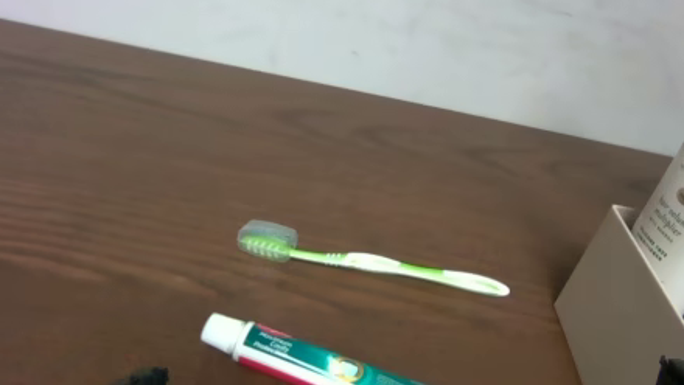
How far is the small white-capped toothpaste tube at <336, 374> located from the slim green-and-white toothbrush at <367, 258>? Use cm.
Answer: 10.5 cm.
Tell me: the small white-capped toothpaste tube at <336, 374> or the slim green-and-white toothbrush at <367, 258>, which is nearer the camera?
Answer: The small white-capped toothpaste tube.
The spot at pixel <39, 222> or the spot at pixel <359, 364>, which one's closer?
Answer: The spot at pixel <359, 364>.
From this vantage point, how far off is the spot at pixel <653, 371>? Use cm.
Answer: 22.8 cm.
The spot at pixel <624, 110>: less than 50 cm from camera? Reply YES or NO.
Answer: NO.
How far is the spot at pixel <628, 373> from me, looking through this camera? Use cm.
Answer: 24.8 cm.
